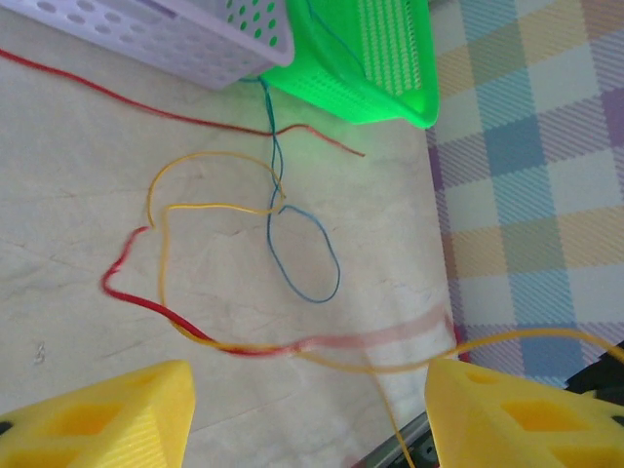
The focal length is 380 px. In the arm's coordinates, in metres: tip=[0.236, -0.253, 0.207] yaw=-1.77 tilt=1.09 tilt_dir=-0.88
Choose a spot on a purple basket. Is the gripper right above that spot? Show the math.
Purple basket: at (176, 33)
Spot straight below the gripper: (45, 368)
Offset right in the image ~ 0.018 m
Offset up in the image ~ 0.199 m
Image right, in the arm's axes = (cos(yaw), sin(yaw)) = (cos(-1.77), sin(-1.77)) = (-0.198, -0.980)
Image up, in the arm's axes = (-sin(yaw), cos(yaw)) = (0.980, -0.198)
Move = offset right * image right + offset up * image up = 0.018 * (-0.198, -0.980) + 0.199 * (0.980, -0.198) = (0.191, -0.057) m
New position = tip + move = (0.236, -0.253) + (0.191, -0.057) = (0.427, -0.310) m
Distance to move = sqrt(0.191**2 + (-0.057)**2) = 0.199 m
Lined up (within 0.02 m)? 0.199 >= 0.02, so no
